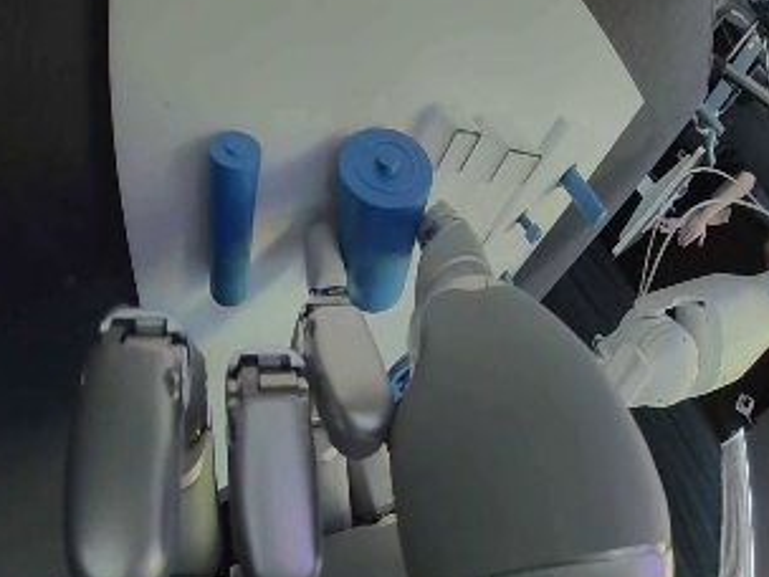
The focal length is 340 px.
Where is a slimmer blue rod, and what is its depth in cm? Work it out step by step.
Pixel: (231, 216)
Endpoints: (233, 132), (233, 304)
Size in pixels = 304 - 132 = 172 px
Physical size ≈ 4.7 cm
Distance from the camera = focal length * physical size / size in pixels = 340 * 4.7 / 172 = 9.3 cm
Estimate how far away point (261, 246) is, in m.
0.123
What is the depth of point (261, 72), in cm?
7.8
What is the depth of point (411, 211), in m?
0.107
